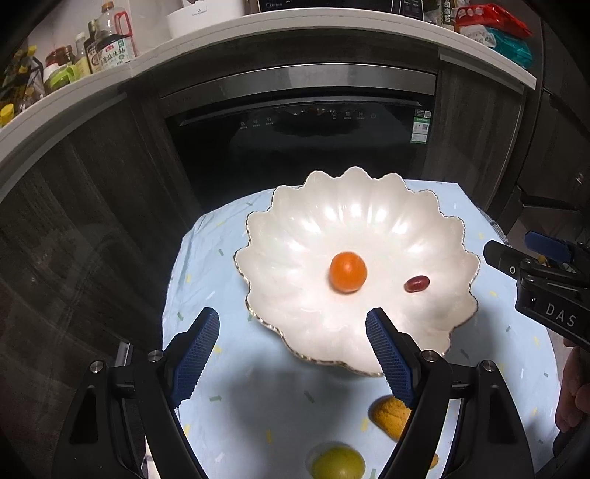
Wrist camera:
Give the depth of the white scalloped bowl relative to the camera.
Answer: Close to 32 cm.
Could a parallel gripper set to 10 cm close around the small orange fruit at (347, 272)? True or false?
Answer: true
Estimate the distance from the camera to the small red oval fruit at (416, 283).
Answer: Looks like 24 cm.
